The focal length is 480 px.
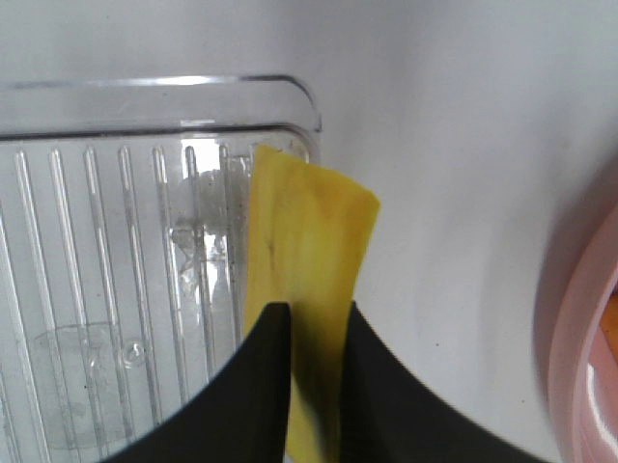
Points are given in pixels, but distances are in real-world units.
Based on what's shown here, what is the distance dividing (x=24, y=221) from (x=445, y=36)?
15.5 centimetres

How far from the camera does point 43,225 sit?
0.535 ft

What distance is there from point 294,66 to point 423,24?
4.5cm

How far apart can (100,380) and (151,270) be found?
0.048 m

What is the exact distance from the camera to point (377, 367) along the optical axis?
0.085 meters

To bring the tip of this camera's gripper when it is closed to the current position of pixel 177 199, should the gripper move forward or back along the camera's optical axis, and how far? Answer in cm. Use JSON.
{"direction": "forward", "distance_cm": 4.5}

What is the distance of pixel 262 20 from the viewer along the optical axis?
15.4 cm

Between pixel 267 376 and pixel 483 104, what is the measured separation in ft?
0.419

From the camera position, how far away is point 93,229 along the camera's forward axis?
16.5cm

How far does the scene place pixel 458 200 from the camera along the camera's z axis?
0.577 feet

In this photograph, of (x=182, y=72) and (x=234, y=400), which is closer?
(x=234, y=400)

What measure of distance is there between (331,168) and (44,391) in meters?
0.134

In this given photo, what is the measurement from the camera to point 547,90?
169mm

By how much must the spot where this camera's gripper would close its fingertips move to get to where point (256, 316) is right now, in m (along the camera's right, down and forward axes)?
(-0.018, 0.005, 0.045)

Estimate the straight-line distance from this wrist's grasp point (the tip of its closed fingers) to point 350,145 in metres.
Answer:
0.073

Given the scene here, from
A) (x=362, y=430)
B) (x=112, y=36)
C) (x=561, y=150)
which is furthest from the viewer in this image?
(x=561, y=150)

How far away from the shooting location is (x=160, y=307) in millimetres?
175

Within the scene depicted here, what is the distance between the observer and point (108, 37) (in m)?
0.151

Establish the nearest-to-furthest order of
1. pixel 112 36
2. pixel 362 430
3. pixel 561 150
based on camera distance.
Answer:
pixel 362 430 → pixel 112 36 → pixel 561 150

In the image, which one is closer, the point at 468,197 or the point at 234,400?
the point at 234,400

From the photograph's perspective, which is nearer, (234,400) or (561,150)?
(234,400)

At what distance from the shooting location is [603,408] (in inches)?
7.80

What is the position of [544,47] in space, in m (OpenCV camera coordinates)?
(0.081, -0.056, 0.165)

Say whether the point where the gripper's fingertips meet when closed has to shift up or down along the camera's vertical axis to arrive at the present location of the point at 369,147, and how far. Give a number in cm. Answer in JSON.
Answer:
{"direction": "up", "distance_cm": 5.4}

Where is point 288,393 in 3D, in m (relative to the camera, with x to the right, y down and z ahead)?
(-0.004, 0.040, 0.106)

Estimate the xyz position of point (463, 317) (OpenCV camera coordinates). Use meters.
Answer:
(0.061, 0.042, 0.188)

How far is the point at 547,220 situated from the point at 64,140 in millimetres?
174
